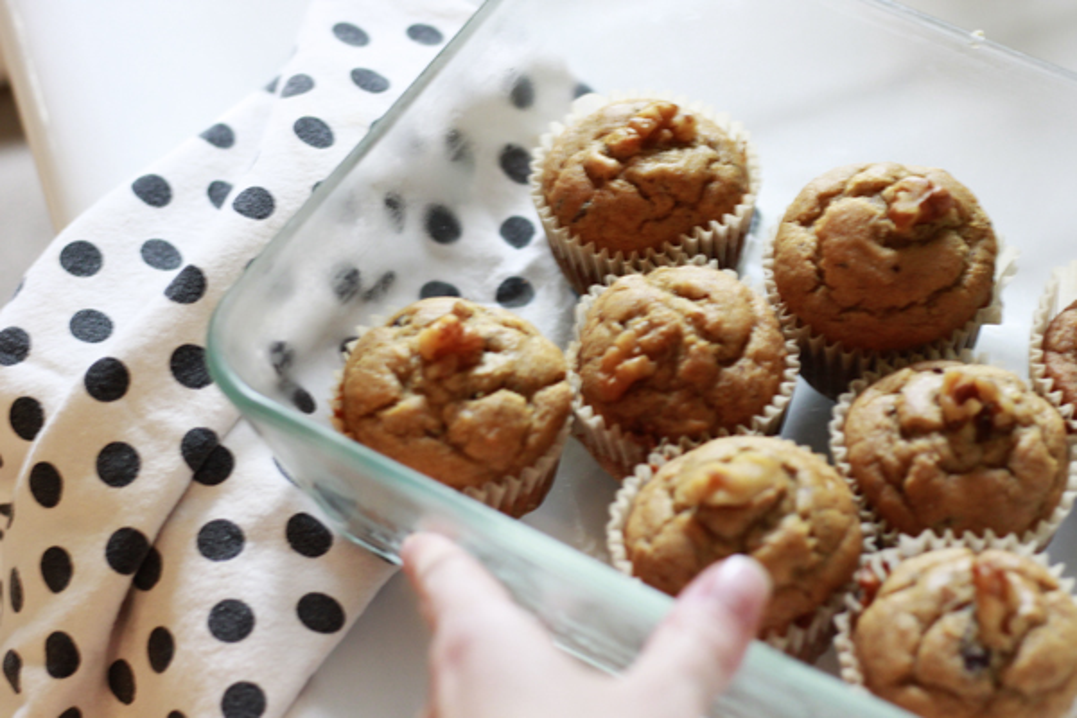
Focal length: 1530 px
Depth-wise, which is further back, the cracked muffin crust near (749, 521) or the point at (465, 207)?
The point at (465, 207).
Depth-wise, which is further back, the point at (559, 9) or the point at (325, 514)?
The point at (559, 9).
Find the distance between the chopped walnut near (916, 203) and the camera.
0.461m.
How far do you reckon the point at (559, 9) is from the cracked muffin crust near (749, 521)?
0.230m.
